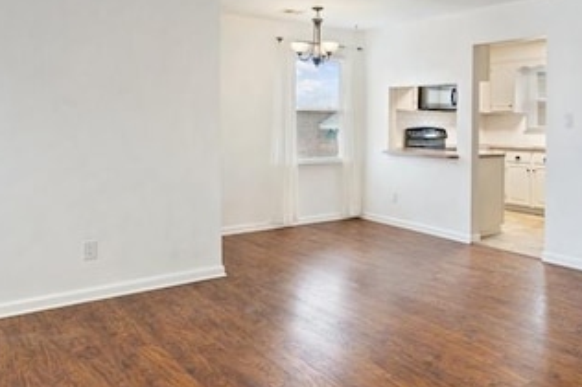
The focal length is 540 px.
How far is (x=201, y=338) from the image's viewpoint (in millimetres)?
3477

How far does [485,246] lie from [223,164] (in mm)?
2957

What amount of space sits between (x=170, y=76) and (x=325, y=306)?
2108mm

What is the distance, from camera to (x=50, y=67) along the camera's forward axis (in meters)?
3.98

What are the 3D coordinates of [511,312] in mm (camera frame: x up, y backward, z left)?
(-800, -3535, -1480)

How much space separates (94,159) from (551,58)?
3851 mm

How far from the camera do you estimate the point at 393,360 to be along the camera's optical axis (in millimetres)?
2974

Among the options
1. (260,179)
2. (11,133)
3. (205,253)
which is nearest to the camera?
(11,133)

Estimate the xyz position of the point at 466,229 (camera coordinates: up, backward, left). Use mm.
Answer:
(-389, -5593, -1878)

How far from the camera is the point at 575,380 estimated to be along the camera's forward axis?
8.47 feet

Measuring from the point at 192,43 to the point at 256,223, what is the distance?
266 cm

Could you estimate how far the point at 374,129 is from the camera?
22.4 ft

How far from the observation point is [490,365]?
2.81 m

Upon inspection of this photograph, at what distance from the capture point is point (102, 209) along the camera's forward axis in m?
4.28

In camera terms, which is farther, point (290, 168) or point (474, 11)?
point (290, 168)

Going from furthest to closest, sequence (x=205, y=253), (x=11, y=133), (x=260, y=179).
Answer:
(x=260, y=179) → (x=205, y=253) → (x=11, y=133)

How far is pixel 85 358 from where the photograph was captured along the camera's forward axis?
3313mm

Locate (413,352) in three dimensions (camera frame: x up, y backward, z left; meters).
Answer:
(-0.87, -3.04, -0.69)

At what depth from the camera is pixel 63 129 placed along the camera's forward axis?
13.4 ft

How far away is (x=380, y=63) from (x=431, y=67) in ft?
3.07

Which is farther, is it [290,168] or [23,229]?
[290,168]

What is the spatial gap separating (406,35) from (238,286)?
354cm

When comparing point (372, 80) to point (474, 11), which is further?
point (372, 80)
